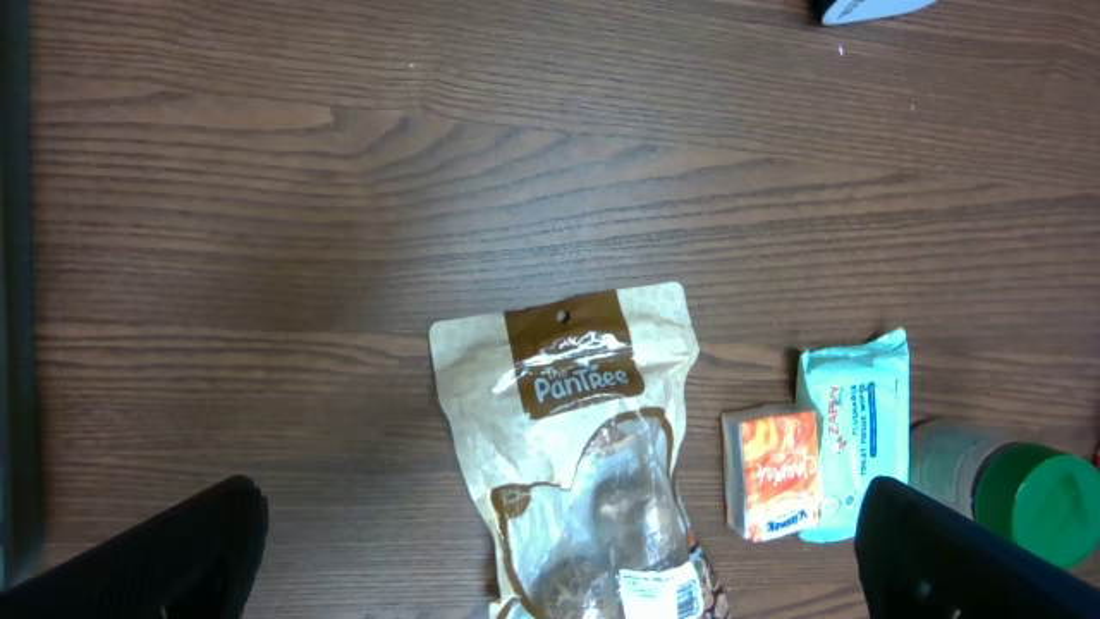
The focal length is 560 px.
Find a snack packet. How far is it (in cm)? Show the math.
Pixel: (559, 372)
Endpoints: (464, 479), (678, 452)
Apparent size = √((678 − 464)² + (479 − 452)²) = 216 px
True size ≈ 12.7 cm
Distance from the camera = focal length × true size ÷ apparent size = 560 × 12.7 ÷ 216 = 32.9 cm
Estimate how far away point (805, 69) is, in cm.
35.6
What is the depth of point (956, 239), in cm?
38.4
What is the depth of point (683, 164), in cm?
34.2
